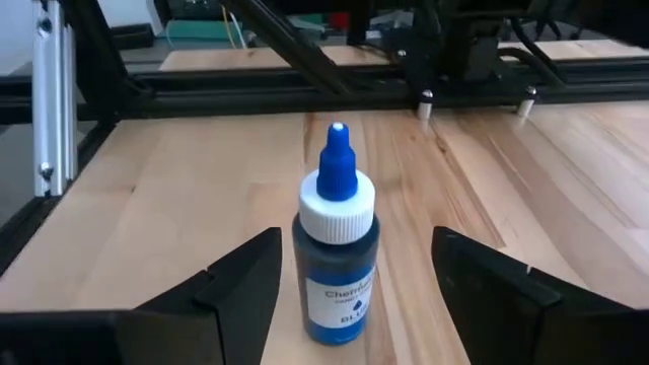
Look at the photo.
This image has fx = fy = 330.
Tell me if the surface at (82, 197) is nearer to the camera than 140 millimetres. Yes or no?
No

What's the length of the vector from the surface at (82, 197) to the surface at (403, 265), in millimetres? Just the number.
243

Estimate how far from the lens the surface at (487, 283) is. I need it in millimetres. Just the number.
75

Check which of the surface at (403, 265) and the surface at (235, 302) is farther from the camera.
surface at (403, 265)

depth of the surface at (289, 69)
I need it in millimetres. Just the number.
361

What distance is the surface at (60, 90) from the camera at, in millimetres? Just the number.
258

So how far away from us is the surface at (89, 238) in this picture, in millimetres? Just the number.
220

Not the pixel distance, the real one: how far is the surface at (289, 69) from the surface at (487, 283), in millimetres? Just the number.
333

